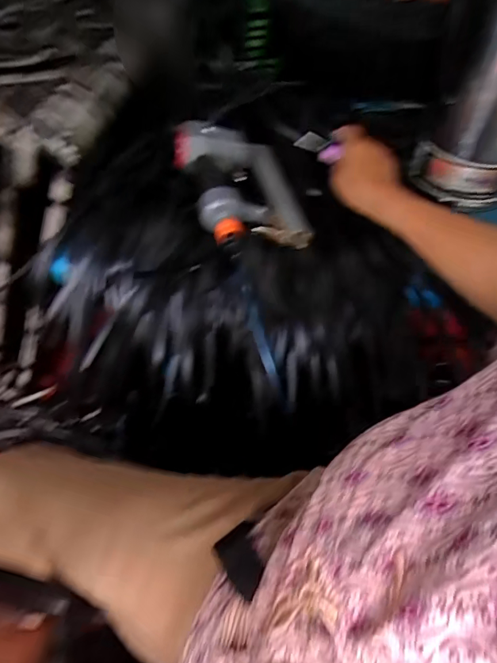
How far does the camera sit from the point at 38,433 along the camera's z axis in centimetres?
94.0

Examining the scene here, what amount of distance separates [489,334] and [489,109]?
351 millimetres

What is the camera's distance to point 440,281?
1.757ft

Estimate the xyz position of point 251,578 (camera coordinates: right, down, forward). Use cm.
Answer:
(0.2, 18.0, 31.9)

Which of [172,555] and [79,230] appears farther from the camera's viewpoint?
[79,230]

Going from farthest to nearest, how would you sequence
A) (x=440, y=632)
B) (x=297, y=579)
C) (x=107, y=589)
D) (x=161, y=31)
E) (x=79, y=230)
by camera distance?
(x=161, y=31) > (x=79, y=230) > (x=107, y=589) > (x=297, y=579) > (x=440, y=632)

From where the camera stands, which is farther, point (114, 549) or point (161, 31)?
point (161, 31)

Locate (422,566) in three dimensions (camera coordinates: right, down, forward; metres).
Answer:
(0.076, 0.103, 0.192)

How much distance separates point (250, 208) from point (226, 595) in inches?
17.59

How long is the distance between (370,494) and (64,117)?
546mm

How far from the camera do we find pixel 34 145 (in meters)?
0.513

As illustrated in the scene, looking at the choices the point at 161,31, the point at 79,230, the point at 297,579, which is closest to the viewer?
the point at 297,579

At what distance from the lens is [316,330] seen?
0.532 metres

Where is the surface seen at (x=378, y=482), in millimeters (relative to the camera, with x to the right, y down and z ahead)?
(73, 85, 247)

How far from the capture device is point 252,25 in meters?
1.345

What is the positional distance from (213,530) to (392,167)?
1.677 feet

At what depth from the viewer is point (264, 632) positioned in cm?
24.9

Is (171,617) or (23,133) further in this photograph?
(23,133)

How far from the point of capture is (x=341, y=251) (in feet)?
1.911

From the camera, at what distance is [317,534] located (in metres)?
0.264

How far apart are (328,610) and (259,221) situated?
469 millimetres

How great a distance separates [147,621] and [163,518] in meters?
0.086

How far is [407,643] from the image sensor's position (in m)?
0.166
